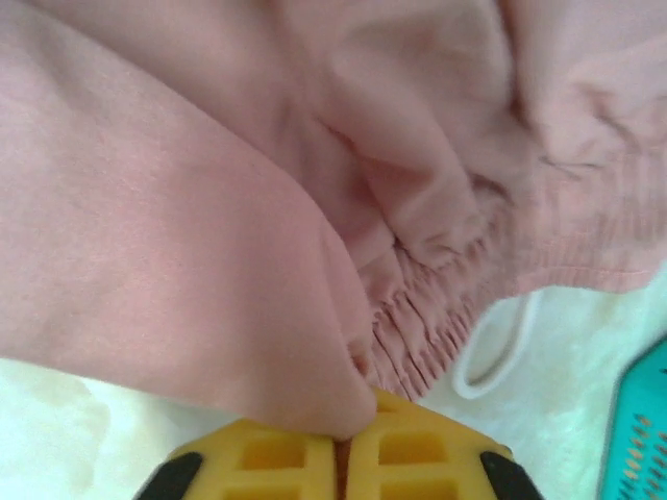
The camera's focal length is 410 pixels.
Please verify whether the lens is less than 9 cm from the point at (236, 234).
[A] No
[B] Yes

[B] Yes

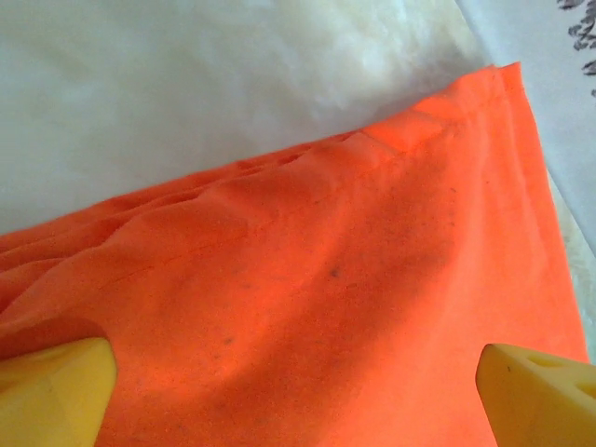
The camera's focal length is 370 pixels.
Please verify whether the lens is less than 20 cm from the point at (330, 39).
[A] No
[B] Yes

[B] Yes

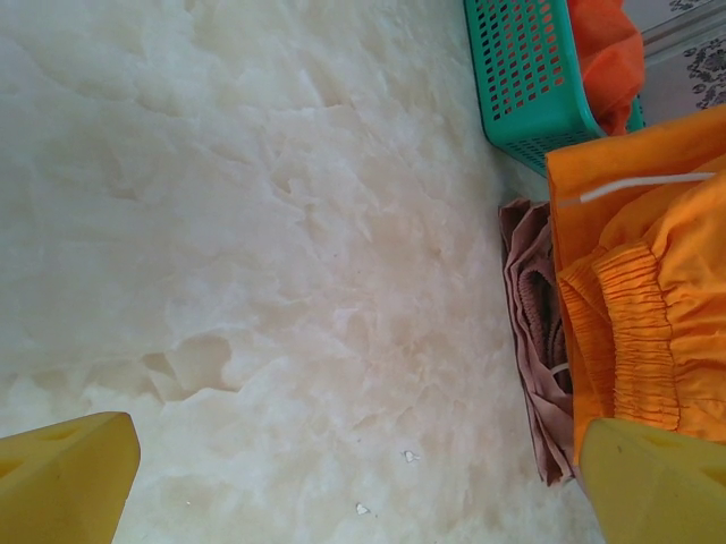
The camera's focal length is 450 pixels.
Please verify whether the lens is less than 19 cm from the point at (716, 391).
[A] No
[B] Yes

[A] No

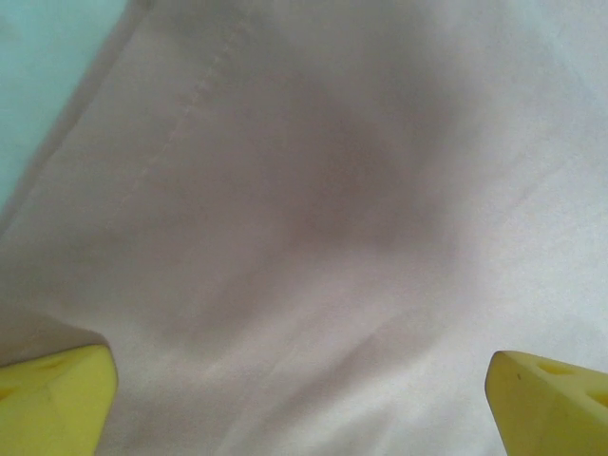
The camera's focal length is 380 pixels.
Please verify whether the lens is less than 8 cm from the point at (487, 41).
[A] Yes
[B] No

[B] No

